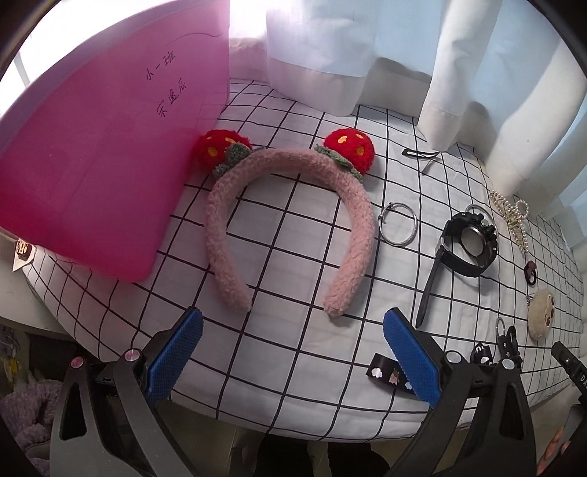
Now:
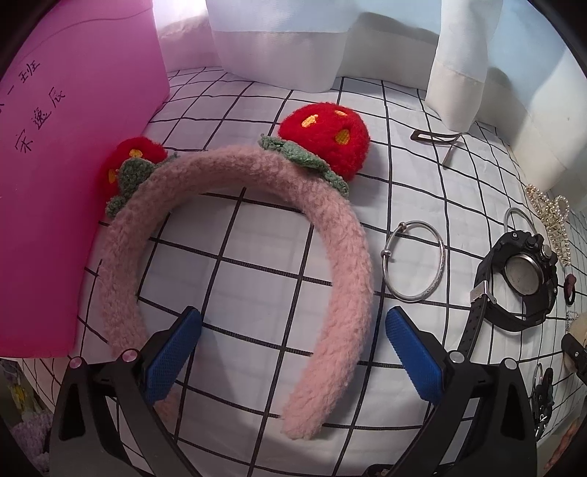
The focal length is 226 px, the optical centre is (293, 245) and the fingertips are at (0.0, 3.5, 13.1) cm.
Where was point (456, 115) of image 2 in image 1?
[438, 139]
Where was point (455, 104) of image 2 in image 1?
[437, 130]
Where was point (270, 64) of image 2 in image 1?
[311, 93]
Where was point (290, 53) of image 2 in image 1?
[327, 87]
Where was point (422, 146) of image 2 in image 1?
[409, 160]
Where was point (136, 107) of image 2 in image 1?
[213, 106]
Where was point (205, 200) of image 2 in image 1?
[273, 178]
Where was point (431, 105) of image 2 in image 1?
[421, 130]
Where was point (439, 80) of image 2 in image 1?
[427, 113]
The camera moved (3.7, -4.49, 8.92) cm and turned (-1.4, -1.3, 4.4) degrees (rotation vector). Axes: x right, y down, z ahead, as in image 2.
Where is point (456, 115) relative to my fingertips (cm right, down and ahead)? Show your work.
Same point in image 1: (438, 139)
Lens distortion: too large to triangulate
Depth by eye ≈ 15.9 cm
Right of the camera ≈ 17.0 cm
Down from the camera ≈ -13.5 cm
From the fingertips = (right, down, depth) - fingertips = (17.0, -13.5, 15.9) - (0.0, 3.5, 13.1) = (17.0, -17.0, 2.8) cm
Between the fingers? no
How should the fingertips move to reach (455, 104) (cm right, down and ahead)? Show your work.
Same point in image 1: (437, 130)
Lens distortion: too large to triangulate
Depth by eye ≈ 14.9 cm
Right of the camera ≈ 16.3 cm
Down from the camera ≈ -14.3 cm
From the fingertips = (right, down, depth) - fingertips = (16.3, -14.3, 14.9) - (0.0, 3.5, 13.1) = (16.3, -17.8, 1.8) cm
Between the fingers? no
